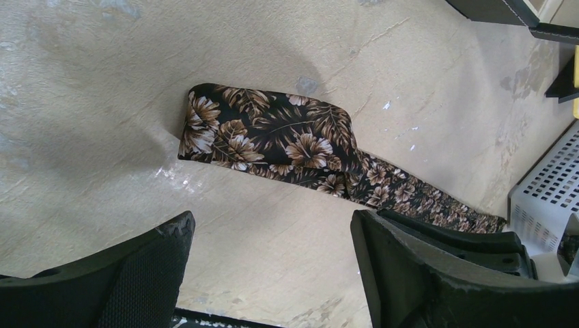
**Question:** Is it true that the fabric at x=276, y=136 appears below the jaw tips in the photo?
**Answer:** No.

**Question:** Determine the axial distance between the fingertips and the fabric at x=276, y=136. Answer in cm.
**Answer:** 3.8cm from the fingertips.

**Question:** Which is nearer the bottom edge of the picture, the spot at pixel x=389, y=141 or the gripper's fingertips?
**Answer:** The gripper's fingertips are nearer the bottom of the picture than the spot at pixel x=389, y=141.

